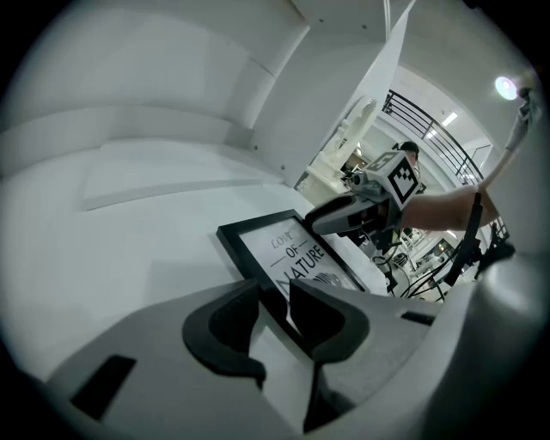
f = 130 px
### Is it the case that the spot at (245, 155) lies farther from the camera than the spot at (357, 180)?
Yes.

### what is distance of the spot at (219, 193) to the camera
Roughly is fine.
8 inches.

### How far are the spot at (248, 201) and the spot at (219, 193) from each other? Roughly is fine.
2 inches.

